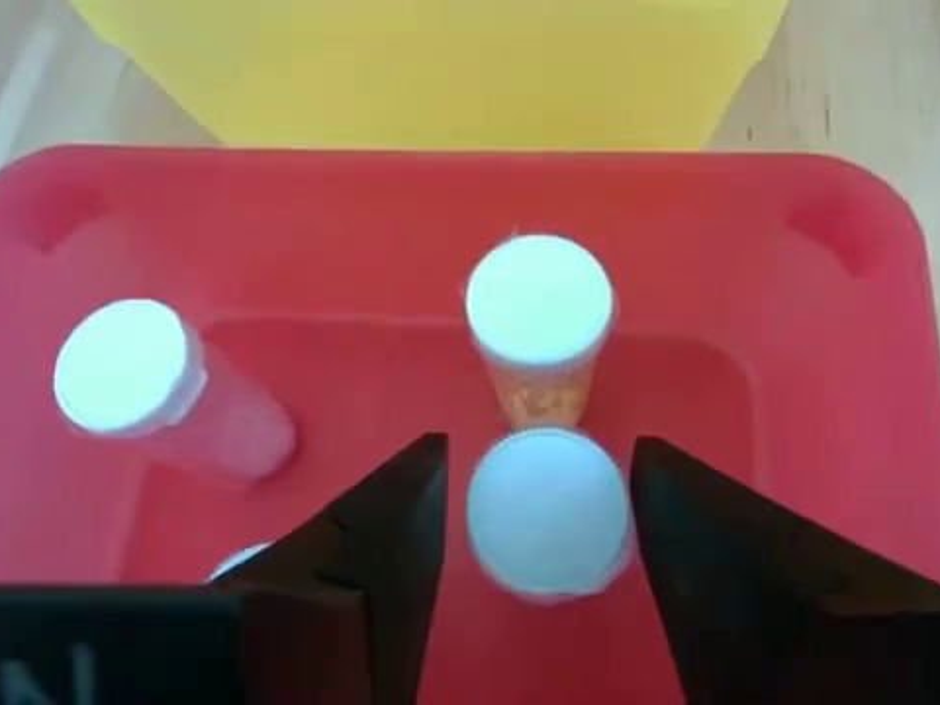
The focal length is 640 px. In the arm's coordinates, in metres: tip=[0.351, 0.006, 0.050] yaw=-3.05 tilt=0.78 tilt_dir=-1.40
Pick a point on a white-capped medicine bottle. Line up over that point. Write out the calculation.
White-capped medicine bottle: pixel (537, 514)
Spot straight below the gripper: (544, 469)
Offset right in the picture: about -0.001 m
Offset up in the picture: about -0.010 m
Picture right, in the arm's axes = (cos(yaw), sin(yaw)) = (cos(-3.05), sin(-3.05)) = (-0.996, -0.091)
Picture up, in the arm's axes = (-sin(yaw), cos(yaw)) = (0.091, -0.996)
Move = offset right * picture right + offset up * picture up = -0.001 * (-0.996, -0.091) + (-0.010) * (0.091, -0.996) = (0.000, 0.010) m
Target = tip + move = (0.351, 0.006) + (0.000, 0.010) = (0.351, 0.016) m
Length of the move = sqrt(0.000^2 + 0.010^2) = 0.010 m
Lined up before the move (within 0.02 m)? 0.010 < 0.02, so yes
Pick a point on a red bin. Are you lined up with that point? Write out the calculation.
Red bin: pixel (833, 373)
Spot straight below the gripper: (544, 469)
Offset right in the picture: about 0.060 m
Offset up in the picture: about 0.024 m
Picture right, in the arm's axes = (cos(yaw), sin(yaw)) = (cos(-3.05), sin(-3.05)) = (-0.996, -0.091)
Picture up, in the arm's axes = (-sin(yaw), cos(yaw)) = (0.091, -0.996)
Move = offset right * picture right + offset up * picture up = 0.060 * (-0.996, -0.091) + 0.024 * (0.091, -0.996) = (-0.058, -0.029) m
Target = tip + move = (0.351, 0.006) + (-0.058, -0.029) = (0.293, -0.023) m
Length of the move = sqrt((-0.058)^2 + (-0.029)^2) = 0.065 m
Lined up (within 0.02 m)? 0.065 >= 0.02, so no
